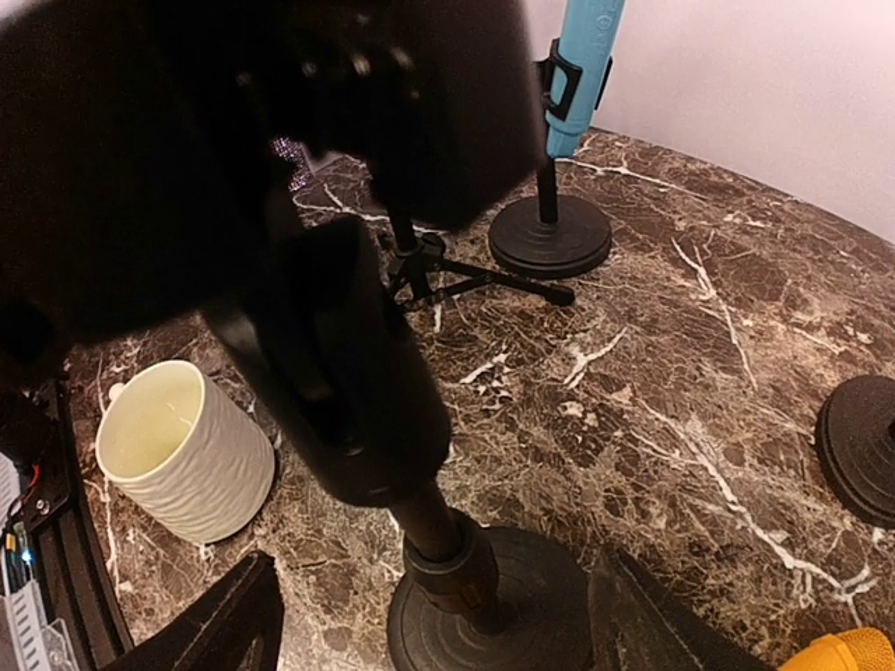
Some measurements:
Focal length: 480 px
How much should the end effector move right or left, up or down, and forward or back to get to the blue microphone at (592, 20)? Should be 9 cm to the right, 15 cm up and 22 cm forward.
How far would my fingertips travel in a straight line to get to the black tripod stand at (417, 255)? Roughly 29 cm.
